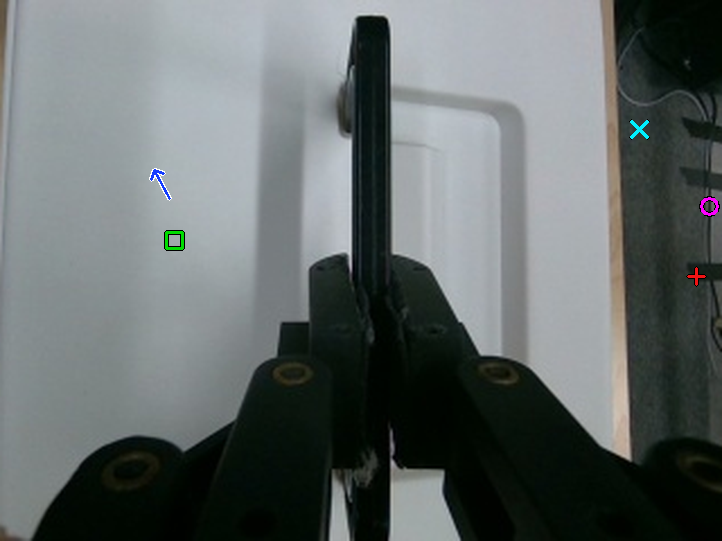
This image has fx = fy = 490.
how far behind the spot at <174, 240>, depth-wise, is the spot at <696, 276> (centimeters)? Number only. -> 118
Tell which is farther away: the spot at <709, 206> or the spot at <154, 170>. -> spot at <709, 206>
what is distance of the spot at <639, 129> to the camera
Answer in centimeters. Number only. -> 129
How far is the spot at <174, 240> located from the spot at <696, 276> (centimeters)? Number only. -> 151
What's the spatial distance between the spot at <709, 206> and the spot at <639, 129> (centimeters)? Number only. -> 30
